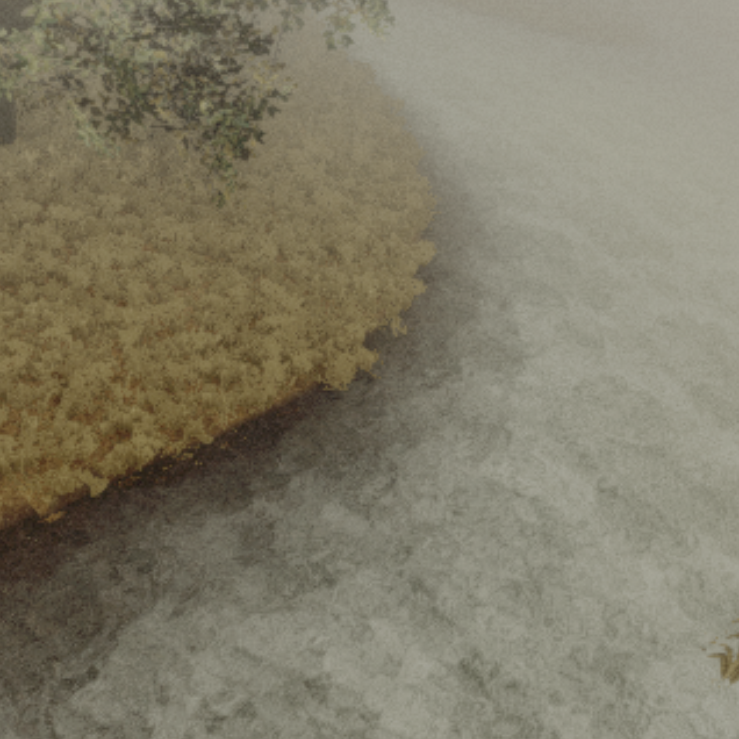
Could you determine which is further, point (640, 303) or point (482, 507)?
point (640, 303)

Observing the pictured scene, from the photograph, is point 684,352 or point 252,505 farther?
point 684,352

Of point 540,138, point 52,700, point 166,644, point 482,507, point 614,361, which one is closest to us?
point 52,700

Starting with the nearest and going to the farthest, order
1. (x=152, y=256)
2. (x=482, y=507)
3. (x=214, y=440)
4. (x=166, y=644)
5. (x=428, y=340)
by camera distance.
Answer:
(x=166, y=644) < (x=214, y=440) < (x=482, y=507) < (x=152, y=256) < (x=428, y=340)

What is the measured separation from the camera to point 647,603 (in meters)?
12.3

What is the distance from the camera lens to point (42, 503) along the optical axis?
10209mm

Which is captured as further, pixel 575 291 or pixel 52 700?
pixel 575 291

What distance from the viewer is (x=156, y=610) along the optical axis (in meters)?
9.70

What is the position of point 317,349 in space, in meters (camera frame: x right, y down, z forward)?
(-0.97, -0.43, 13.92)

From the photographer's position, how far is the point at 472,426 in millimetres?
14165

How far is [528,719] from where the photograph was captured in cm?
1021

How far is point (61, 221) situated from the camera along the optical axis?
47.8 feet

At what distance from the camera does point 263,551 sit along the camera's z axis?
10.8 m

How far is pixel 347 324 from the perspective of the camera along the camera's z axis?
594 inches

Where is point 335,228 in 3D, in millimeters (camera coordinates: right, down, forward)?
(-780, -3337, 17056)

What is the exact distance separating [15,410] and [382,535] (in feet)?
19.0

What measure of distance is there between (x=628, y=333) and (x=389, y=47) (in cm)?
2041

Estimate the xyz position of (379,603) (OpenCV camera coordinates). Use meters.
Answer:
(0.15, 3.18, 10.79)

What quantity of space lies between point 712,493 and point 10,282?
13791mm

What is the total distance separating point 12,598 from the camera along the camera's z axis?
30.3 feet
